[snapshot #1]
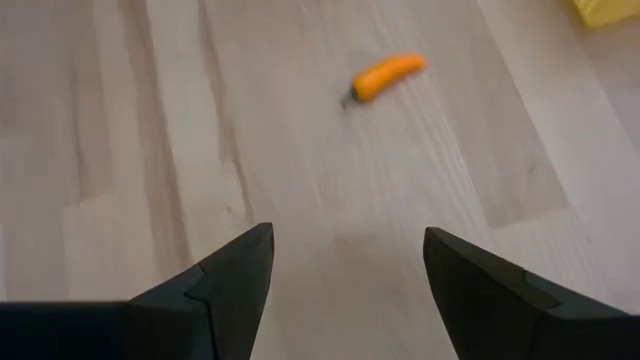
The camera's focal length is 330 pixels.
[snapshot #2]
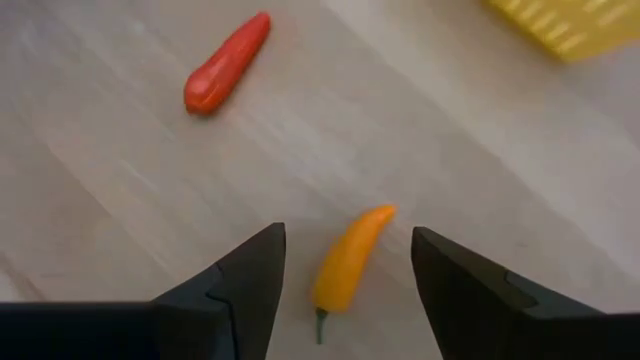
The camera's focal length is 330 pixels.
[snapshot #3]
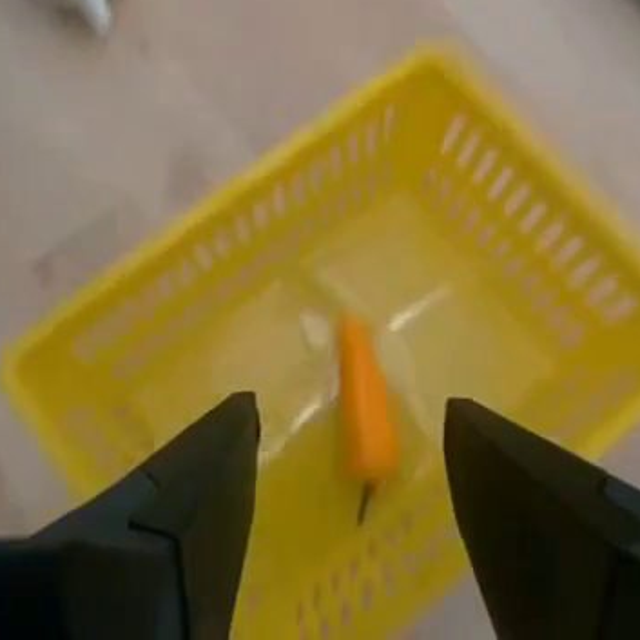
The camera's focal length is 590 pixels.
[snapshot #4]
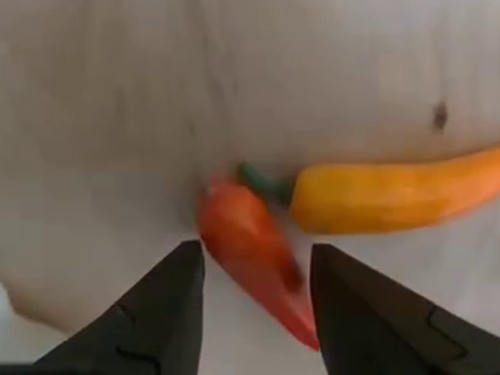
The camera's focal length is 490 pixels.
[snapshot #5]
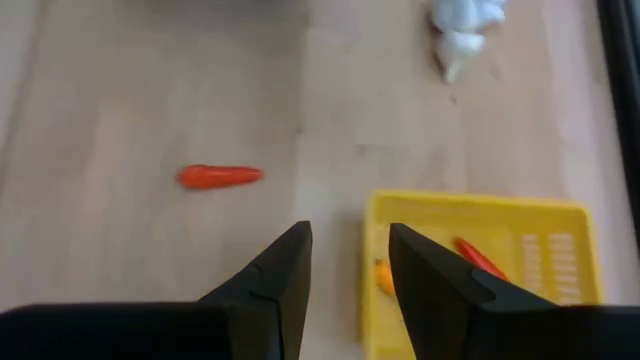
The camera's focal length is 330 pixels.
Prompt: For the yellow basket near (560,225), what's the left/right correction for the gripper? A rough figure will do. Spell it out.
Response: right: one hundred fifty-two millimetres

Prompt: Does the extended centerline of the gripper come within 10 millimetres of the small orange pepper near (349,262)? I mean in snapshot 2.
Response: nope

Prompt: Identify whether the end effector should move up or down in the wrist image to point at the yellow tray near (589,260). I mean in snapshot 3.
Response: up

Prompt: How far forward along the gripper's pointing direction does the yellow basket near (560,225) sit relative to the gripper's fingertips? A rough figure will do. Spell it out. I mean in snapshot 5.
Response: ninety-nine millimetres

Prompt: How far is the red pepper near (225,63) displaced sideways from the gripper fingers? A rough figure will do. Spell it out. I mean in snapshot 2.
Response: left: fifty-two millimetres

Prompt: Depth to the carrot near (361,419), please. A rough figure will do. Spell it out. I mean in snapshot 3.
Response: one hundred seventy-nine millimetres

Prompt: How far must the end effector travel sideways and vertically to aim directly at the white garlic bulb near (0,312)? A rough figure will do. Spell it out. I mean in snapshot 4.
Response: left: sixty-four millimetres, down: eighteen millimetres

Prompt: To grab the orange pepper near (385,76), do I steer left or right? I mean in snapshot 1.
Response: right

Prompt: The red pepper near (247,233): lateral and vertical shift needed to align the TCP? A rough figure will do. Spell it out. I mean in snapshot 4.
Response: left: three millimetres, up: ten millimetres

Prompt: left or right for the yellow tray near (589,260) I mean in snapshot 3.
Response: right

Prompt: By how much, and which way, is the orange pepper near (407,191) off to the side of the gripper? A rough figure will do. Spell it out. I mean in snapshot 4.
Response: right: twenty-nine millimetres

